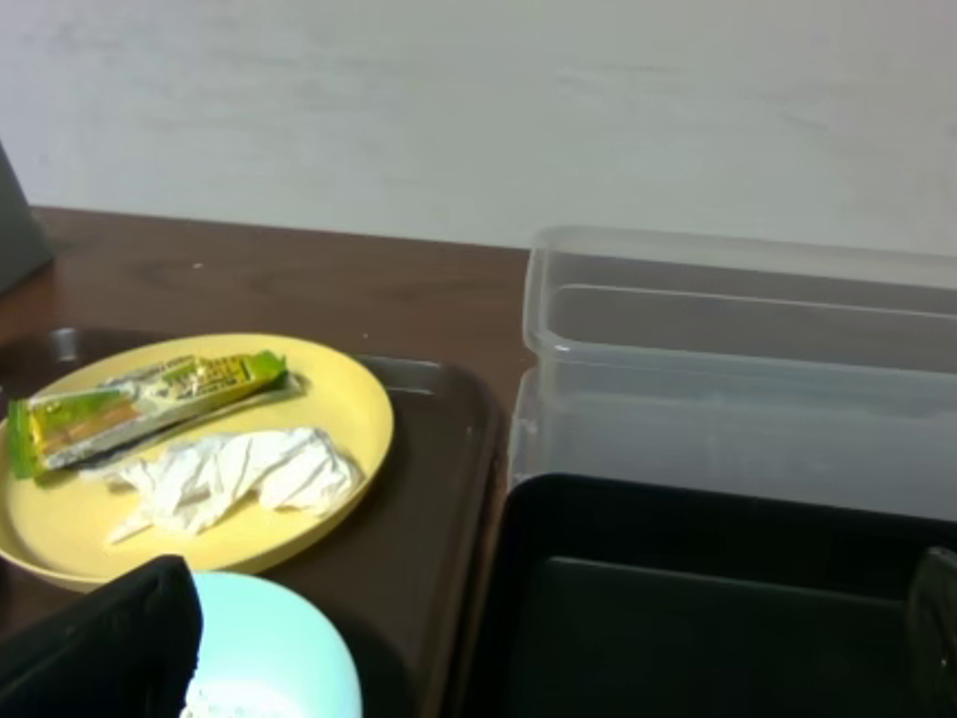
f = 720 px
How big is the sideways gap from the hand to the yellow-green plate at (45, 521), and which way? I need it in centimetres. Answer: 21.5 centimetres to the left
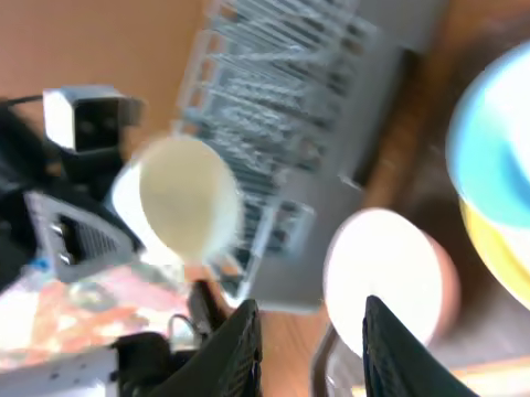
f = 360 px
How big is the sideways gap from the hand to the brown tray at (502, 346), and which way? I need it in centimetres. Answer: 13.9 centimetres to the right
